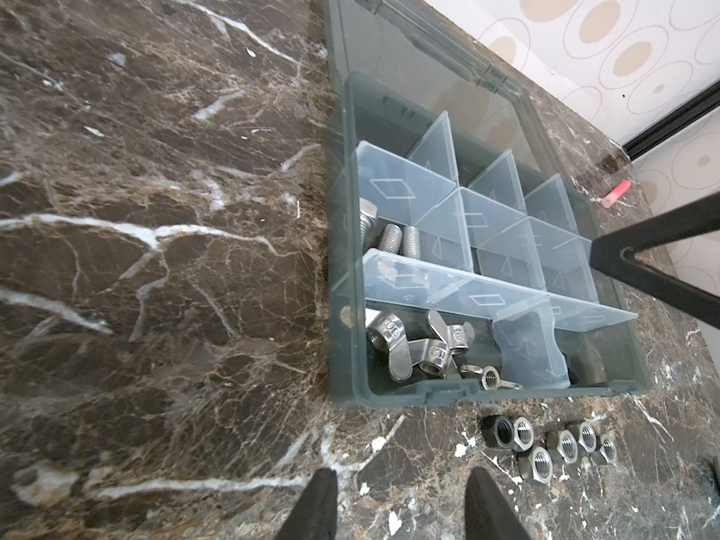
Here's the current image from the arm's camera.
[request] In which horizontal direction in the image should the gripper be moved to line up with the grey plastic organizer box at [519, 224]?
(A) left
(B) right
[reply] B
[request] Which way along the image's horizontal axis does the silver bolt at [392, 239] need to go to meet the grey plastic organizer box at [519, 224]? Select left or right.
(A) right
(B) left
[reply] A
